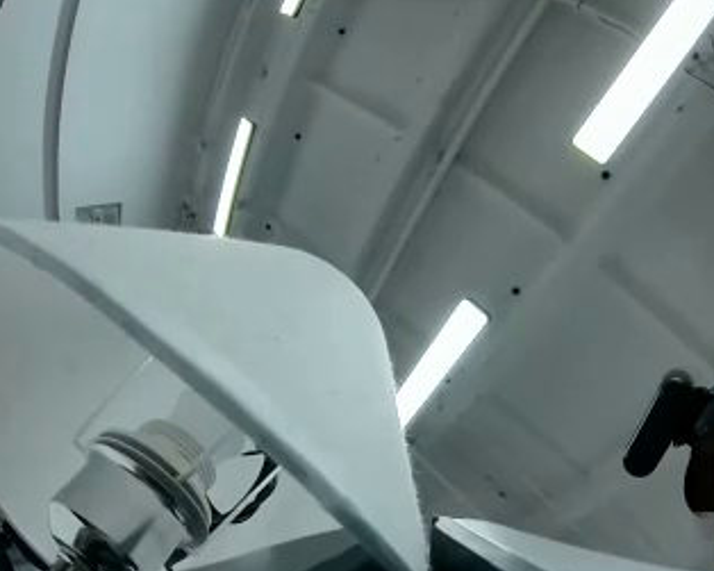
Question: Is the surface at (608, 335) further back in the scene than the surface at (437, 194)? Return JSON.
Answer: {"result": false}

Question: If I'm looking through this camera, how far away is the surface at (401, 130)? (Unit: cm) Roughly is fine. Return JSON.
Answer: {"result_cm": 266}

Question: depth from camera for the surface at (380, 199)
(Unit: cm) Roughly is fine. Return JSON.
Answer: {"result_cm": 277}

